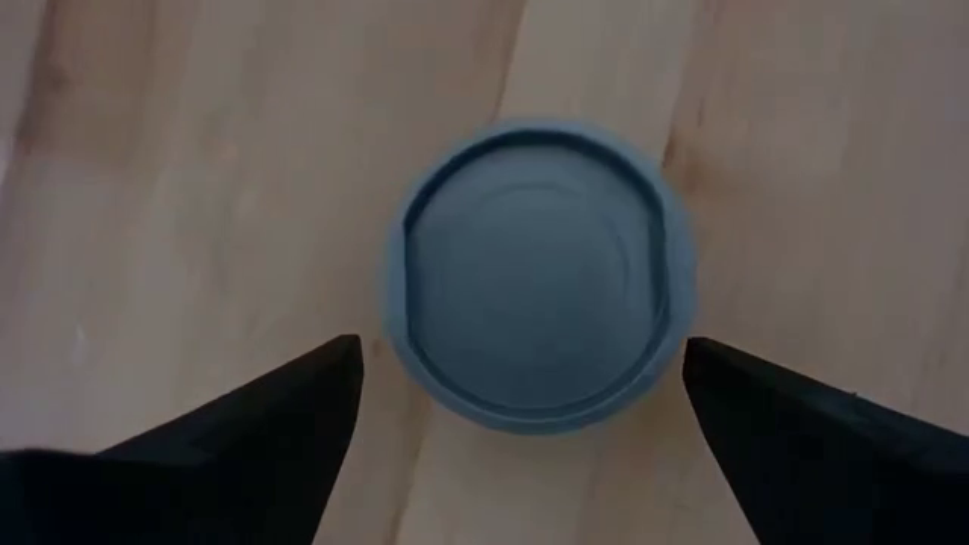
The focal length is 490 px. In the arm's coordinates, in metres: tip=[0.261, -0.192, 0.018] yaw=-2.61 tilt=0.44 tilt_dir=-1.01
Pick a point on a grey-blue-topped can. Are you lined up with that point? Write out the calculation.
Grey-blue-topped can: at (529, 273)
Going straight down, the gripper lands at: (532, 363)
Gap right in the picture ~ -0.001 m
Gap up in the picture ~ 0.019 m
Picture right, in the arm's axes = (cos(yaw), sin(yaw)) = (cos(-2.61), sin(-2.61)) = (-0.862, -0.507)
Picture up, in the arm's axes = (-sin(yaw), cos(yaw)) = (0.507, -0.862)
Move = gap right * picture right + gap up * picture up = -0.001 * (-0.862, -0.507) + 0.019 * (0.507, -0.862) = (0.010, -0.016) m
Target = tip + move = (0.261, -0.192) + (0.010, -0.016) = (0.271, -0.208) m
Length of the move = sqrt(0.010**2 + (-0.016)**2) = 0.019 m
Lined up (within 0.02 m)? 0.019 < 0.02, so yes
